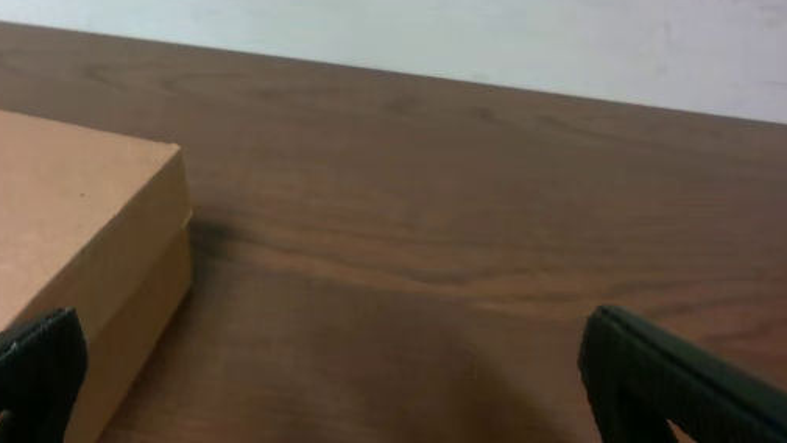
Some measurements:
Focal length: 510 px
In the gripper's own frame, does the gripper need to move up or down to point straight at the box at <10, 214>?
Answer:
Down
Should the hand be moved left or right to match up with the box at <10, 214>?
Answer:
Left
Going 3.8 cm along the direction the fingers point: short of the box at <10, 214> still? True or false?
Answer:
True
